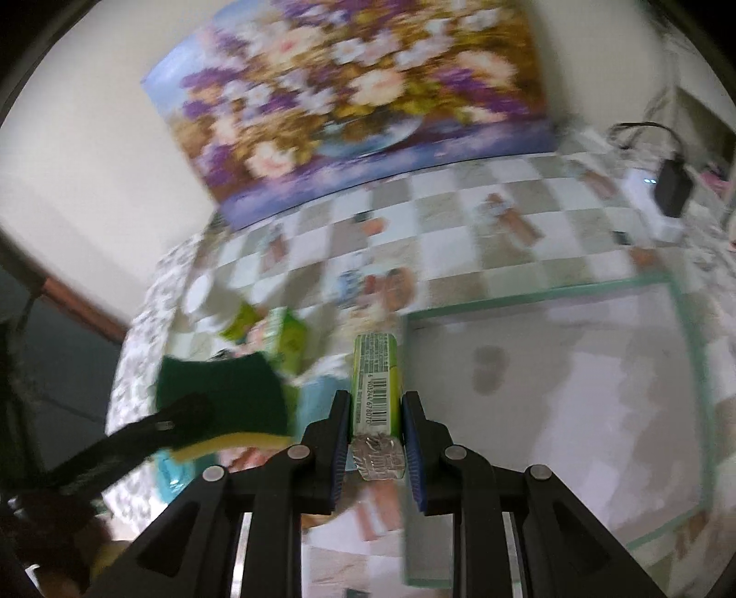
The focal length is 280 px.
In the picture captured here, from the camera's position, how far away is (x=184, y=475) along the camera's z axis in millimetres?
185

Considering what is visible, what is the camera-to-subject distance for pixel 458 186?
1.107 feet

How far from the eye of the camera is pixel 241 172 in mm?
399

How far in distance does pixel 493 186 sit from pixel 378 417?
13.41 inches

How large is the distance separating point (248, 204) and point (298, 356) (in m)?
0.331

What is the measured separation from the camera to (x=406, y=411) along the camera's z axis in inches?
4.15

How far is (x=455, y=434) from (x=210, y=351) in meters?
0.350

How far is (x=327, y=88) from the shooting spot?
29.2 cm

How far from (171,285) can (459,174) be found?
62.2 centimetres

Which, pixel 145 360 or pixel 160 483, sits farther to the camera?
pixel 145 360

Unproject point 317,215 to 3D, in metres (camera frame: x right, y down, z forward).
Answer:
(-0.088, -0.170, 0.415)

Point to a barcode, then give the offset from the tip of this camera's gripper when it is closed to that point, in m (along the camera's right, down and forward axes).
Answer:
[374, 386], offset (-0.001, -0.010, -0.009)

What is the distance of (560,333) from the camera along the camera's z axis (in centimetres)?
21.5

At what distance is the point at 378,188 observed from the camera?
15.44 inches

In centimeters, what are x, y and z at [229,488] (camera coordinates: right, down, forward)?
(-4.3, 4.9, 6.6)

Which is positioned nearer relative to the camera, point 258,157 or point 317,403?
point 317,403

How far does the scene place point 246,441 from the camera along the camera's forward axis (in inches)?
6.02

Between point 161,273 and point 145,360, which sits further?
point 161,273
